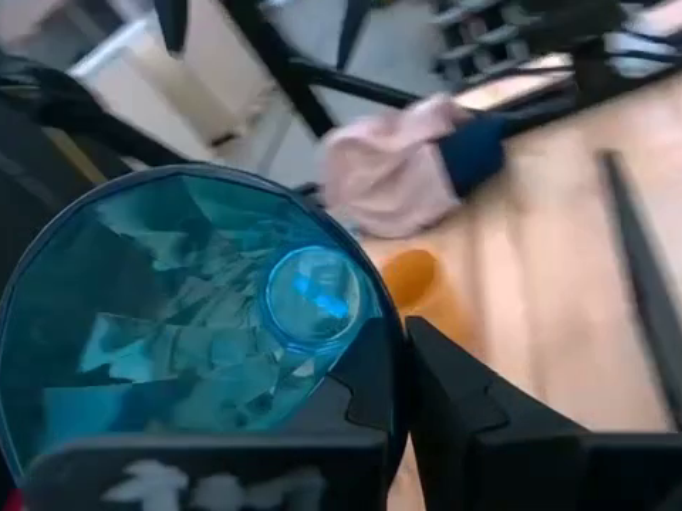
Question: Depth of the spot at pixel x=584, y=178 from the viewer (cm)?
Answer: roughly 52.9 centimeters

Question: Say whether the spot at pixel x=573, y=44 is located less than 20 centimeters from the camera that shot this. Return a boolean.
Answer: false

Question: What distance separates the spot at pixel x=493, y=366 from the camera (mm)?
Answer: roughly 437 millimeters

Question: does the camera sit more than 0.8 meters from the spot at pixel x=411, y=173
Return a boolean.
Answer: false

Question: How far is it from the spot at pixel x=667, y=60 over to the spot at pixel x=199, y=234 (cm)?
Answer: roughly 66.1 centimeters

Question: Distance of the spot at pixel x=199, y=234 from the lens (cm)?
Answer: roughly 13.0 centimeters

